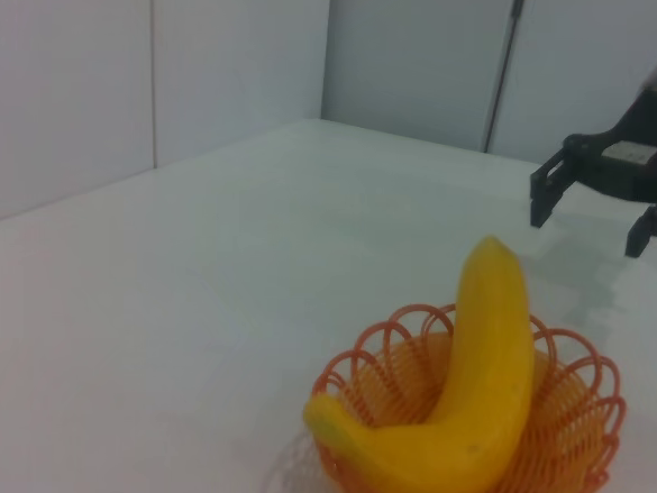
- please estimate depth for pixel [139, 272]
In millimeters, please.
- Pixel [139, 272] sits about 496 mm away.
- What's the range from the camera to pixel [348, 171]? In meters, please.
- I'd estimate 0.794 m.
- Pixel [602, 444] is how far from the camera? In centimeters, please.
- The camera is 29.6 cm from pixel [602, 444].
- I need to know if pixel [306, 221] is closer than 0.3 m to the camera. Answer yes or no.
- No.
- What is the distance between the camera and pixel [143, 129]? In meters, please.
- Approximately 0.692 m.
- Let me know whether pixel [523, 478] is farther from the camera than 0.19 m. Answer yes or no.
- Yes.
